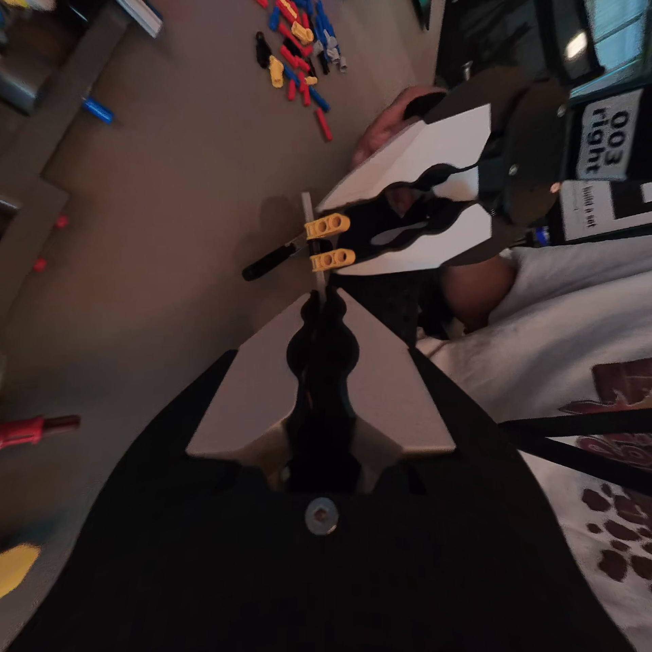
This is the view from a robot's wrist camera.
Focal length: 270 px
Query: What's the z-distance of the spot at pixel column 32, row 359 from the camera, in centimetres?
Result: around 8.5 centimetres
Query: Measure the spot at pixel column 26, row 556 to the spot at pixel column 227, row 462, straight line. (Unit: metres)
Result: around 0.067 metres
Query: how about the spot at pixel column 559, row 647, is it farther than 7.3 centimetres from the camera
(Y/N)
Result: N
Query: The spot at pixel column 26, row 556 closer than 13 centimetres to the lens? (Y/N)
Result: Y
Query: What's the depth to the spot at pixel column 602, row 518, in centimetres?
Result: around 20.1 centimetres
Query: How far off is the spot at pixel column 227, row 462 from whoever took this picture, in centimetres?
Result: around 6.3 centimetres
